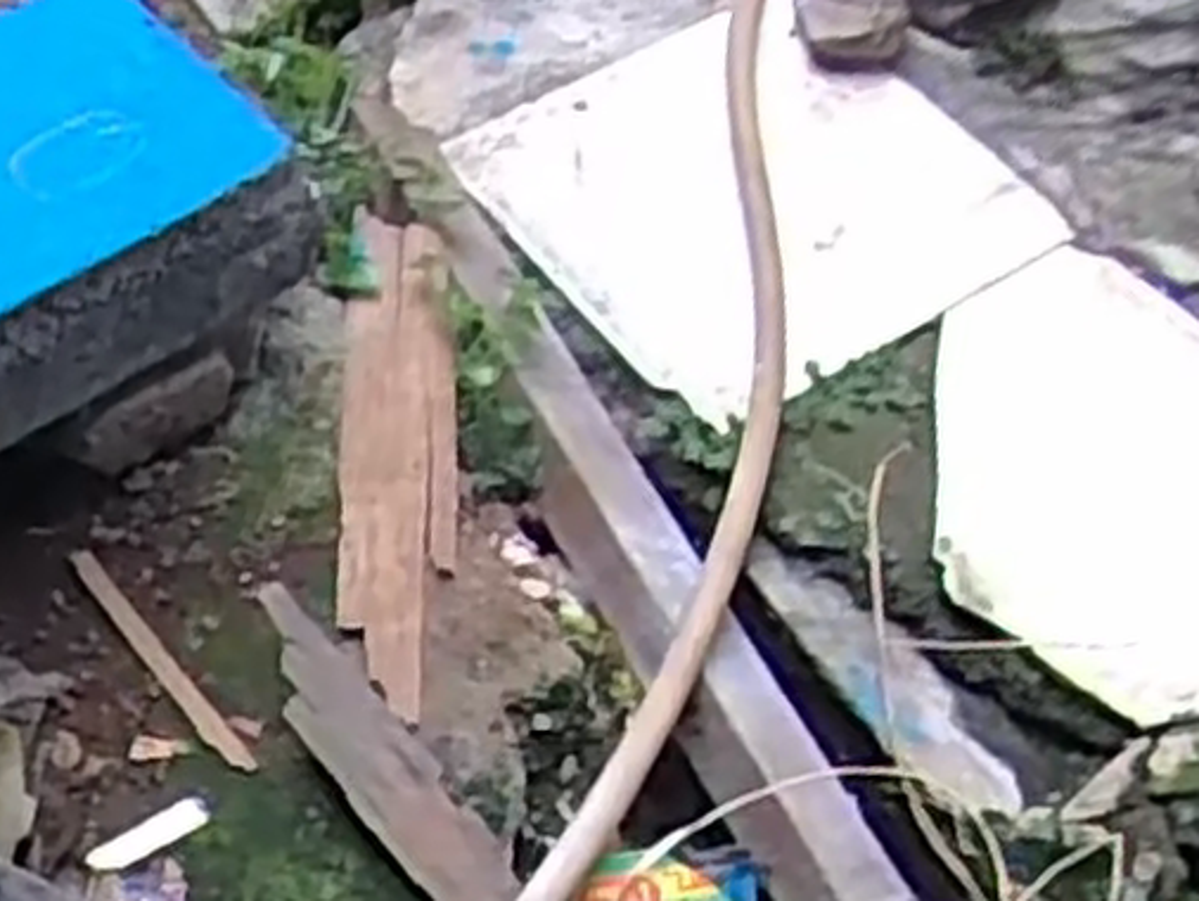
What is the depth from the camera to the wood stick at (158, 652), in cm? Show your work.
Edges: (72, 553), (248, 772)
True size parallel to the image plane ≈ 13.7 cm
Apparent size = √((248 − 72)² + (772 − 553)²) = 281 px
Focal length ≈ 1680 px
Depth = focal length × true size / apparent size = 1680 × 13.7 / 281 = 81.9 cm
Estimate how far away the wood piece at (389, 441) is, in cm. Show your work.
Edges: (412, 222), (399, 717)
True size parallel to the image plane ≈ 26.3 cm
Apparent size = √((412 − 399)² + (717 − 222)²) = 495 px
Depth = focal length × true size / apparent size = 1680 × 26.3 / 495 = 89.3 cm
